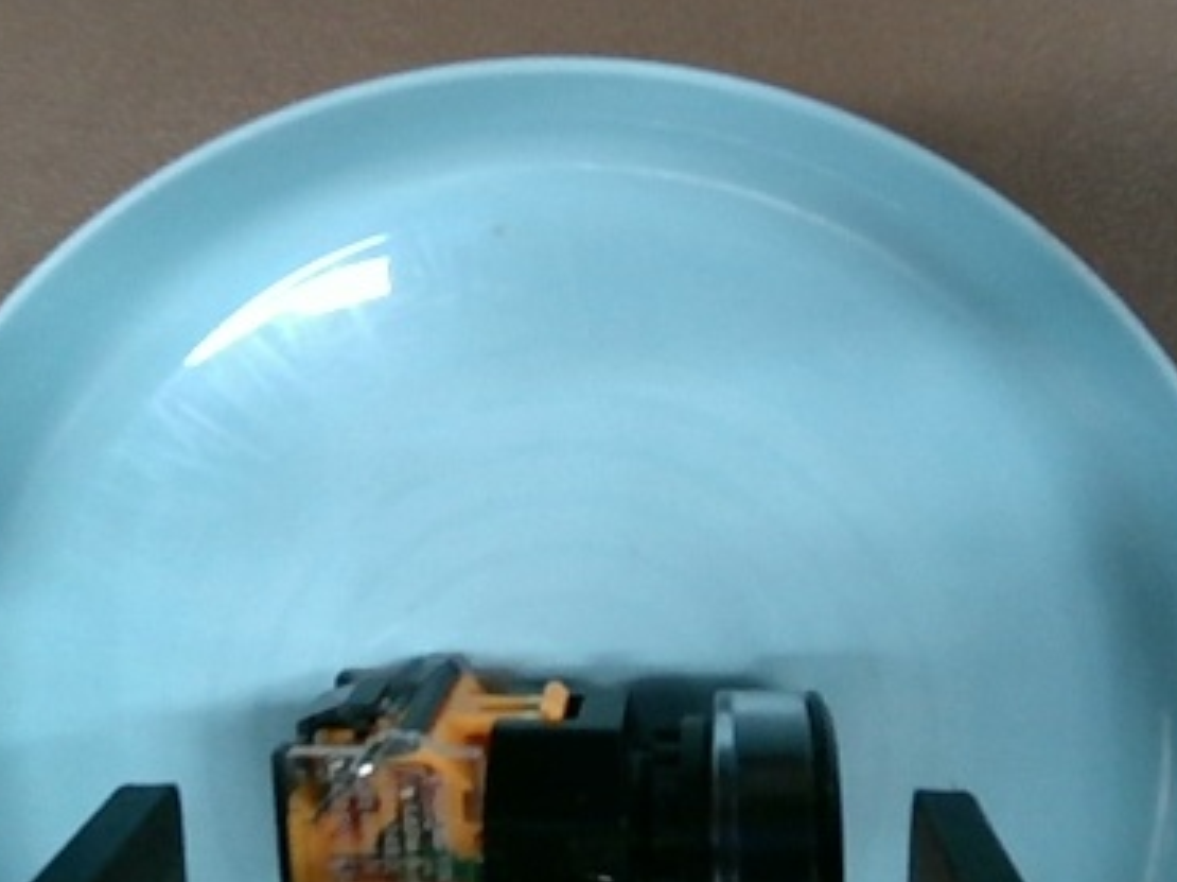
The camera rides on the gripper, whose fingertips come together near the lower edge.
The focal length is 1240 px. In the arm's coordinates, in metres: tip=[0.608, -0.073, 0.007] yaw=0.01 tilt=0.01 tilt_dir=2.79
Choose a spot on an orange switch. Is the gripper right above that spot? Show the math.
Orange switch: pixel (555, 861)
Spot straight below the gripper: (546, 859)
Error right in the picture ≈ 0.003 m
Error up in the picture ≈ 0.011 m
Picture right, in the arm's axes = (cos(yaw), sin(yaw)) = (cos(0.01), sin(0.01)) = (1.000, 0.010)
Picture up, in the arm's axes = (-sin(yaw), cos(yaw)) = (-0.010, 1.000)
Move = error right × picture right + error up × picture up = 0.003 × (1.000, 0.010) + 0.011 × (-0.010, 1.000) = (0.003, 0.011) m
Goal = tip + move = (0.608, -0.073) + (0.003, 0.011) = (0.611, -0.062) m
Distance to move = √(0.003² + 0.011²) = 0.011 m
Lined up (within 0.02 m)? 0.011 < 0.02, so yes
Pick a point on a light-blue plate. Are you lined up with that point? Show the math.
Light-blue plate: pixel (555, 253)
Spot straight below the gripper: (546, 859)
Error right in the picture ≈ 0.004 m
Error up in the picture ≈ 0.081 m
Picture right, in the arm's axes = (cos(yaw), sin(yaw)) = (cos(0.01), sin(0.01)) = (1.000, 0.010)
Picture up, in the arm's axes = (-sin(yaw), cos(yaw)) = (-0.010, 1.000)
Move = error right × picture right + error up × picture up = 0.004 × (1.000, 0.010) + 0.081 × (-0.010, 1.000) = (0.003, 0.081) m
Goal = tip + move = (0.608, -0.073) + (0.003, 0.081) = (0.611, 0.008) m
Distance to move = √(0.003² + 0.081²) = 0.081 m
Lined up (within 0.02 m)? 0.081 ≥ 0.02, so no
